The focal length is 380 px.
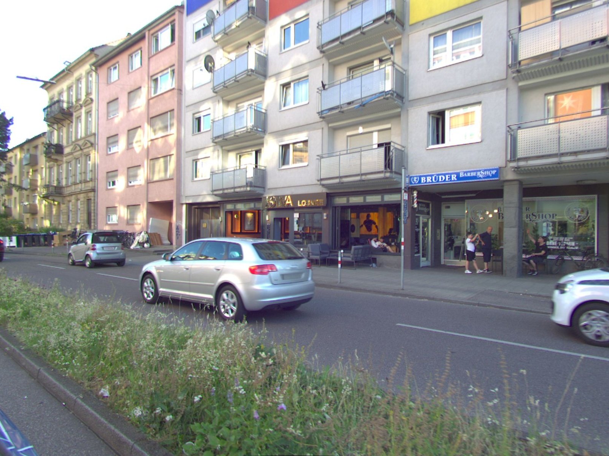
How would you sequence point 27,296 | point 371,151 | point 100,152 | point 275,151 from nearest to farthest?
point 27,296
point 371,151
point 275,151
point 100,152

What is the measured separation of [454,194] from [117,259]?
14643 mm

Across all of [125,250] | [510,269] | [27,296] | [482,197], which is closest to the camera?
[27,296]

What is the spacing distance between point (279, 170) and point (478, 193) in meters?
8.89

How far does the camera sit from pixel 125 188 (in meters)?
29.3

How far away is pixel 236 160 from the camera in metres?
21.6

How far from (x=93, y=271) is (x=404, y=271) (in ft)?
40.1

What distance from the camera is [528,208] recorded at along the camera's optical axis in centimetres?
1436

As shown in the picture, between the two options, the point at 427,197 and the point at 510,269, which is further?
the point at 427,197

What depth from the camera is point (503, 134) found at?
40.5ft

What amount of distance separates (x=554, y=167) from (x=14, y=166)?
59683 millimetres

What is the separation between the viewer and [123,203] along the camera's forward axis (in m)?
29.6

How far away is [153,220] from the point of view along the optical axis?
26558mm

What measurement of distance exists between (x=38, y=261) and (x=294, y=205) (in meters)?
14.3

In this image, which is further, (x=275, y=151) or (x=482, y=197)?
(x=275, y=151)

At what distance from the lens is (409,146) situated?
47.1 feet

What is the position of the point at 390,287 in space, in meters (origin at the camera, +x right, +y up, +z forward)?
(2.34, -1.59, 10.42)

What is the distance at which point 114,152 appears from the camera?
30.8 metres

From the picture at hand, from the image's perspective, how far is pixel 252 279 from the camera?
5999 millimetres

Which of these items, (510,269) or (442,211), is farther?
(442,211)

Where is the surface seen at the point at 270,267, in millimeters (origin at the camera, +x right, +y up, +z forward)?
(-525, -594, 5865)

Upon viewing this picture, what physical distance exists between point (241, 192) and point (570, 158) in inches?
540

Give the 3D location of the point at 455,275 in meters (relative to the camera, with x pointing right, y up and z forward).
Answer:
(5.13, -1.56, 13.03)
